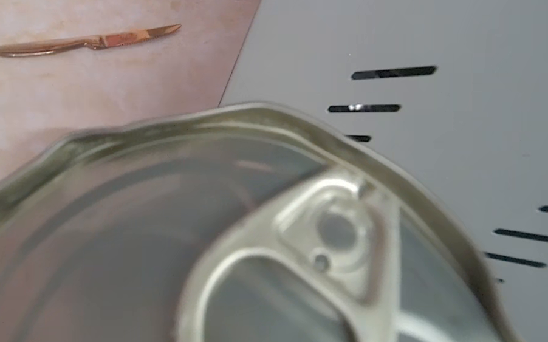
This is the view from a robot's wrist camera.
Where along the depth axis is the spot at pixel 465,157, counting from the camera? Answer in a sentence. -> From where the picture was taken, the spot at pixel 465,157 is about 6.3 in away.
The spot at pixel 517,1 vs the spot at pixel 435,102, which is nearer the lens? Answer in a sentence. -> Of the spot at pixel 517,1 and the spot at pixel 435,102, the lower depth value goes to the spot at pixel 517,1.
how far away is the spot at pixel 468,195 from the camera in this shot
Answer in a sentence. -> Looking through the camera, the spot at pixel 468,195 is about 6.7 in away.
